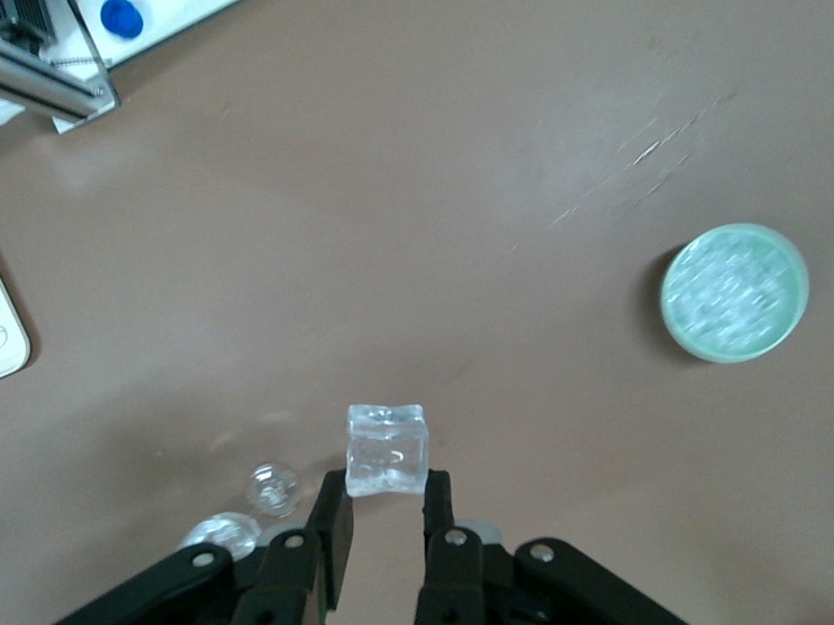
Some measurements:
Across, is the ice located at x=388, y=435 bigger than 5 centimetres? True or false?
false
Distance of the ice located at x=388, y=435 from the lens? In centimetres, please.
The distance from the camera to the ice located at x=388, y=435 is 17 centimetres.
